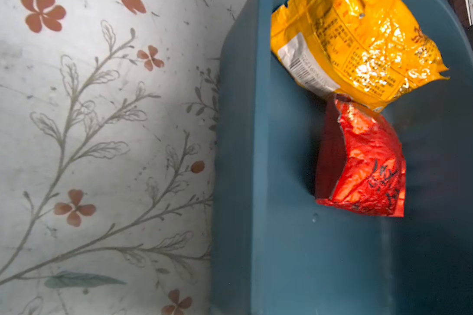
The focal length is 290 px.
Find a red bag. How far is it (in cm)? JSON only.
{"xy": [364, 170], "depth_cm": 16.1}
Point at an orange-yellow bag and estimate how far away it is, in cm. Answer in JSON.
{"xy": [356, 36], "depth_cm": 15.4}
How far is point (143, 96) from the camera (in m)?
0.140
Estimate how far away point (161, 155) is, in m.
0.141
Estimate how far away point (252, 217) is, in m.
0.086
